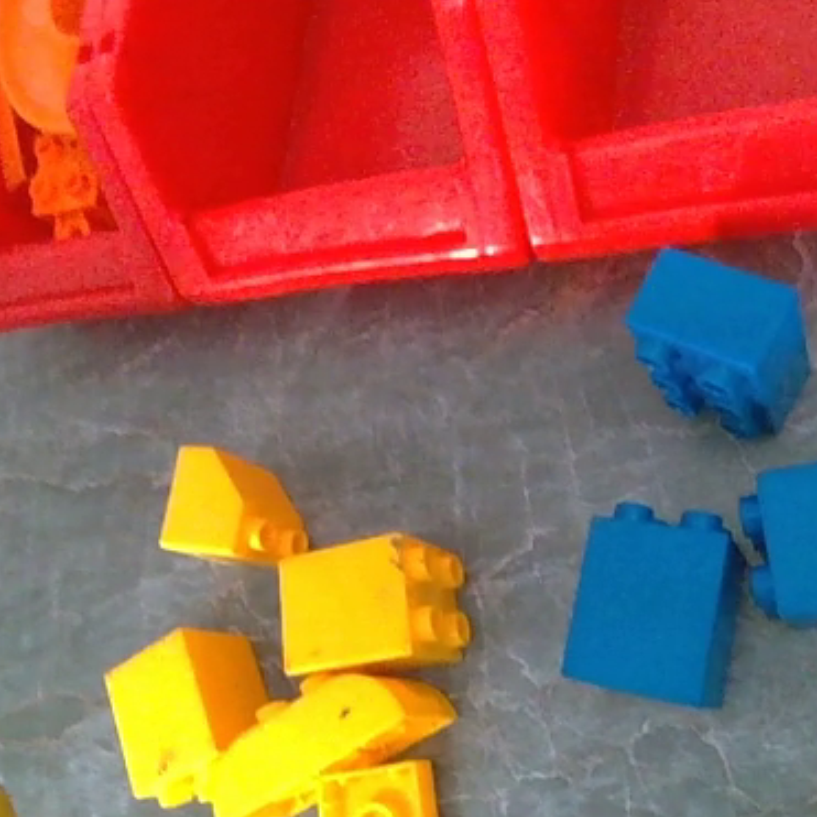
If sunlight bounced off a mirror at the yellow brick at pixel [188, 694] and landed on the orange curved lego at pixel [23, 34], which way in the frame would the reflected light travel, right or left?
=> Left.
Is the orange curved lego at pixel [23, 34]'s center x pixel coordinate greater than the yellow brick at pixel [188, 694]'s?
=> No.
